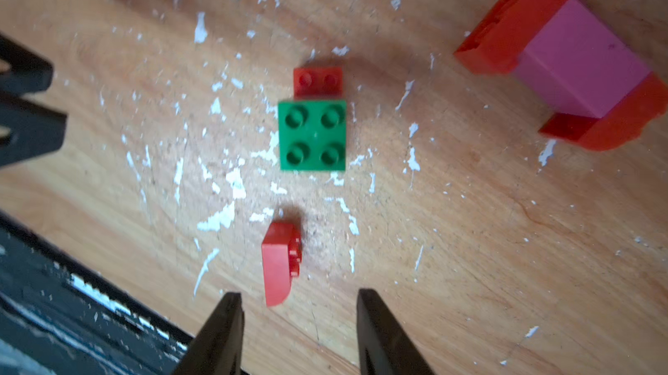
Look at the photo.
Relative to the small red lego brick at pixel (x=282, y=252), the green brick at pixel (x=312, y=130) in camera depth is closer.
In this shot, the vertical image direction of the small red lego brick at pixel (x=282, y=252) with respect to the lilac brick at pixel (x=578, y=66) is down.
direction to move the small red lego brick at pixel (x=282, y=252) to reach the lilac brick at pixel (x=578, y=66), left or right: right
